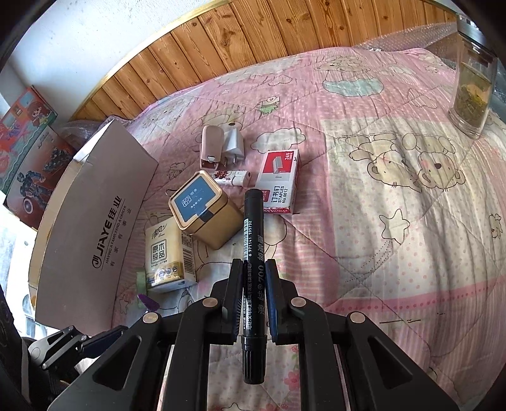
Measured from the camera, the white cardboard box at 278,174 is 18.3 centimetres away.
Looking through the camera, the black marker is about 10.9 centimetres away.
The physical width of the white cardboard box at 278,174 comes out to 3.9 centimetres.
